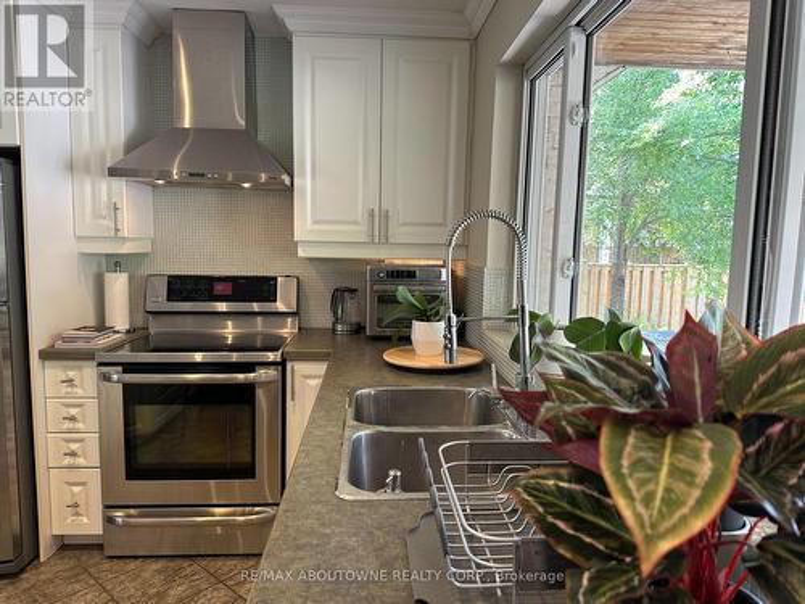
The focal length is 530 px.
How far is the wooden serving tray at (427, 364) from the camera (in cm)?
210.2
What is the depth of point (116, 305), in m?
2.670
